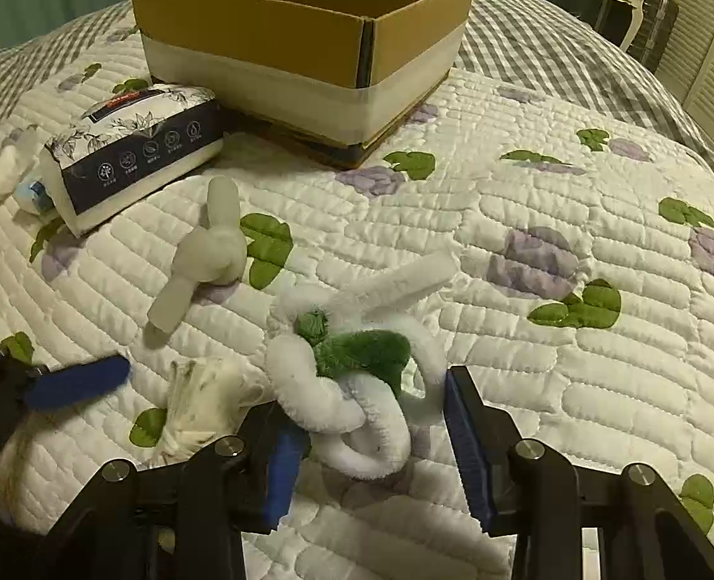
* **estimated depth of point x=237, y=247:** 17.5cm
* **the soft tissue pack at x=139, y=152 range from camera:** 19.4cm
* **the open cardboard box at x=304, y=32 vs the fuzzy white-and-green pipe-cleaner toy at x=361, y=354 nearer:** the fuzzy white-and-green pipe-cleaner toy
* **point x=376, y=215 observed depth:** 20.3cm
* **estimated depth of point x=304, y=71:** 19.4cm
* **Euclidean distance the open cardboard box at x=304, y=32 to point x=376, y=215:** 10.9cm
